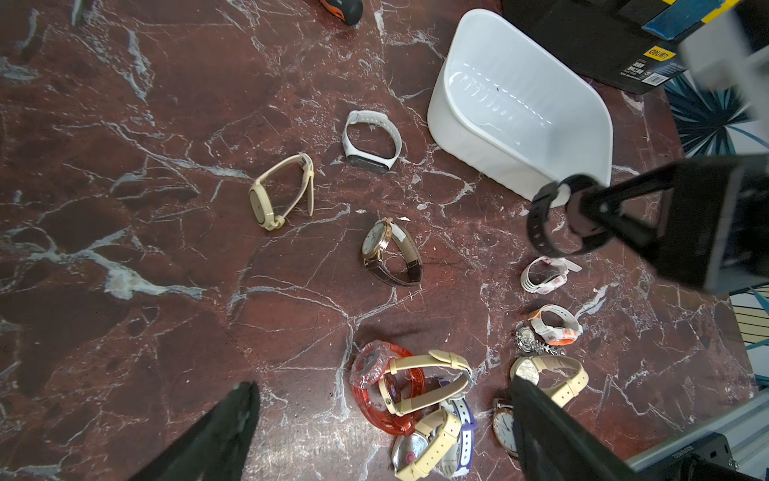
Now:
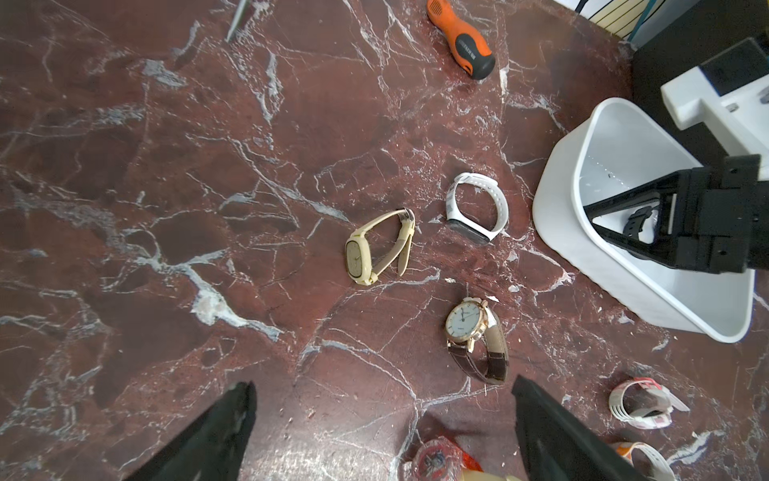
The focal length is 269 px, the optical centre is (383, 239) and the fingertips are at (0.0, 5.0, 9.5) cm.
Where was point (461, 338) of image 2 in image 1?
[371, 253]
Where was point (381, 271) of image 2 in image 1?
[286, 213]
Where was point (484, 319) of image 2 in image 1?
[387, 231]
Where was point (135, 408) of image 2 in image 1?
[68, 389]
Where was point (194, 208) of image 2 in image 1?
[83, 195]
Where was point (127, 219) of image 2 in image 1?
[8, 220]
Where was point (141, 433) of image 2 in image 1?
[81, 409]
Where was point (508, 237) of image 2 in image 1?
[409, 164]
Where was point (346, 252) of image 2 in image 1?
[251, 204]
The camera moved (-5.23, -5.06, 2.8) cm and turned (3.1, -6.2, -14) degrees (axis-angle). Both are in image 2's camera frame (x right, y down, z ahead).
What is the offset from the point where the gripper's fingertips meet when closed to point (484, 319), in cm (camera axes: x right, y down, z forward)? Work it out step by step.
Match in image 1: (387, 231)
Lens distortion: small, but non-square pixels can throw off triangulation
Depth by eye ≈ 22.0 cm
Right of the camera ≈ 8.2 cm
Down from the camera ≈ 6.1 cm
Offset = (right, down, depth) − fingertips = (8.2, 6.1, 22.0) − (0.0, 5.0, 9.5) = (8.2, 1.1, 12.5) cm
If I closed now, would that point be between the fingertips? no
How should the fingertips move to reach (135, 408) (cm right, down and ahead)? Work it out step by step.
Match in image 1: (68, 389)
Lens distortion: small
With the camera's turn undone = (68, 389) rotated by (-3.1, 6.2, 14) degrees = (99, 319)
Disparity in y = 319 − 408 = -89 px
Pixels from centre = 319 − 239 = 80 px
Depth = (focal length × move down − pixels from centre × move ahead) ÷ disparity = (269 × (-5.06) − 80 × 2.8) ÷ (-89) = (-1361.14 − 224) ÷ (-89) = -1585.14 ÷ (-89) = 17.8 cm
Right of the camera ≈ -16.5 cm
Down from the camera ≈ 10.5 cm
Offset = (right, down, depth) − fingertips = (-16.5, 10.5, 17.8) − (0.0, 5.0, 9.5) = (-16.5, 5.5, 8.3) cm
If I closed now, would that point be between the fingertips? no
